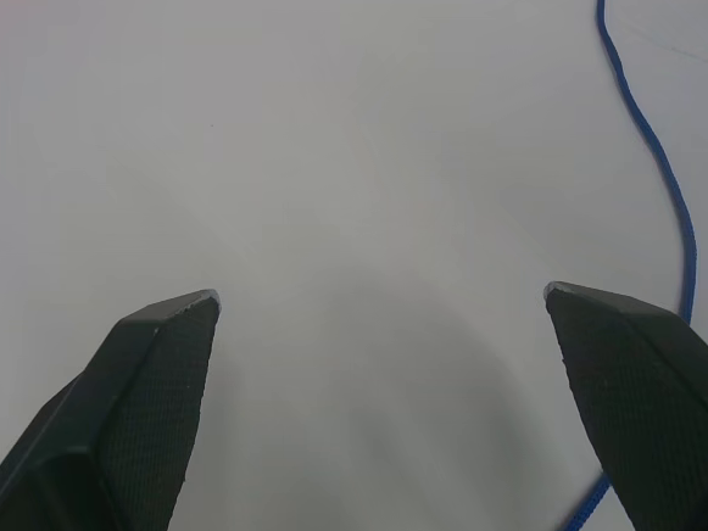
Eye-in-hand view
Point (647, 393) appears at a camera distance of 0.069m.
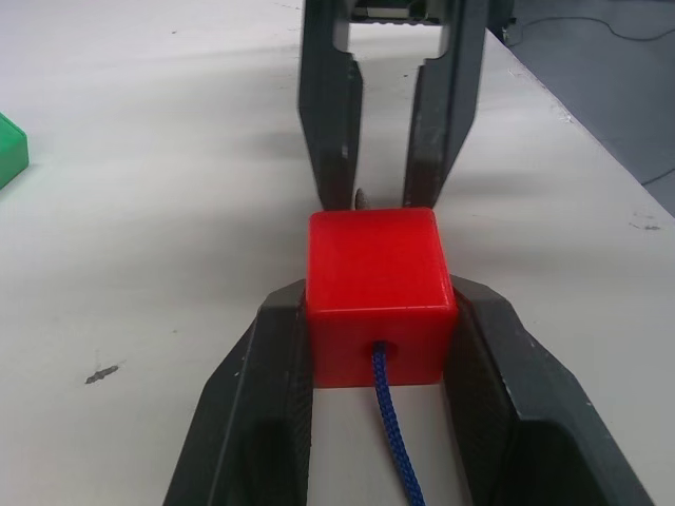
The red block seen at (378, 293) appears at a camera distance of 0.079m.
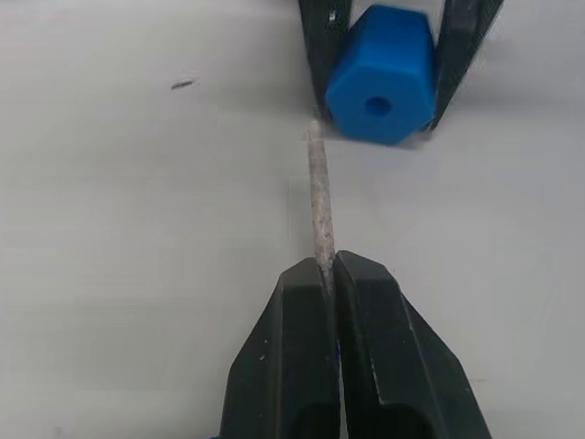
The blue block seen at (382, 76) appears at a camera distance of 0.119m.
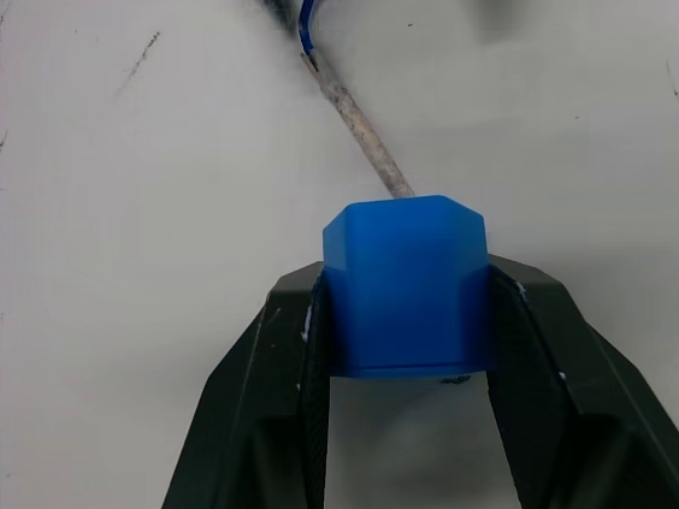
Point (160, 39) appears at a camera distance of 0.131m.
